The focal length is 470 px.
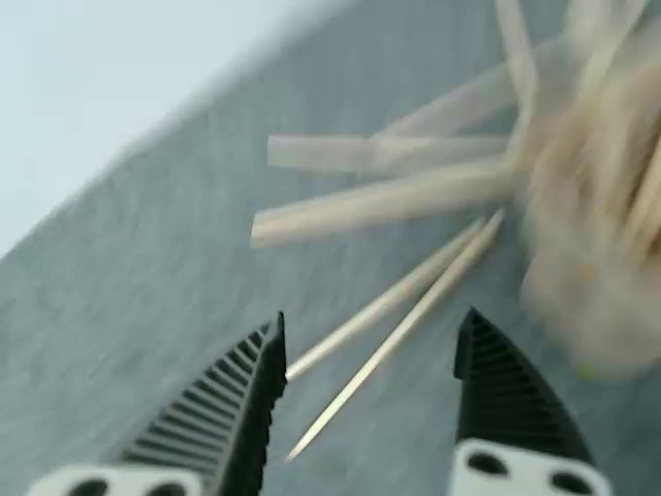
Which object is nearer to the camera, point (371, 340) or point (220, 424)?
point (220, 424)

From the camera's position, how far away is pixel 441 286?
252 millimetres

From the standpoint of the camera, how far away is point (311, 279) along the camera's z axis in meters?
0.28

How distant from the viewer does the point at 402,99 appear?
0.28m

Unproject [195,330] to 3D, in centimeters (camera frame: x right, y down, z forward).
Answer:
(-7.8, 5.2, 28.9)

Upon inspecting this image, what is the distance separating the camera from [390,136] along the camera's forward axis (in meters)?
0.28

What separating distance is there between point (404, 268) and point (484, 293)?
44 millimetres

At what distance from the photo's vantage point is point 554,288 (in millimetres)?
231

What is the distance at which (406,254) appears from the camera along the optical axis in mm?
263

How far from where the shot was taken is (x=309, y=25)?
309mm

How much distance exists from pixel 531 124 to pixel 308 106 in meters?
0.13

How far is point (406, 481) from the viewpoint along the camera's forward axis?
0.24 meters

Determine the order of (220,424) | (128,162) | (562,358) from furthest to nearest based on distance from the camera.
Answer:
(128,162) → (562,358) → (220,424)

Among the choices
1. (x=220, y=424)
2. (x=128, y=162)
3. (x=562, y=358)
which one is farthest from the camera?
(x=128, y=162)

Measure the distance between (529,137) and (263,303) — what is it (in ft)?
0.58

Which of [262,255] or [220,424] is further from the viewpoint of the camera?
[262,255]

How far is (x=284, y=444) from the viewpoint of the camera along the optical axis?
0.850 ft

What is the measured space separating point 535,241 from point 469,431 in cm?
18.3

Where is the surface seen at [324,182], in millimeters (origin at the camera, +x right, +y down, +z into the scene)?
(2, -38, 285)

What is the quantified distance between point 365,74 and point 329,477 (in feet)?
0.77

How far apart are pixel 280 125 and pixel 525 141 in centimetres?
14.6

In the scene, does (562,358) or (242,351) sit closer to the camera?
(242,351)

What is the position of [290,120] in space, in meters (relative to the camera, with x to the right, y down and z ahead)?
(-0.020, -0.080, 0.300)
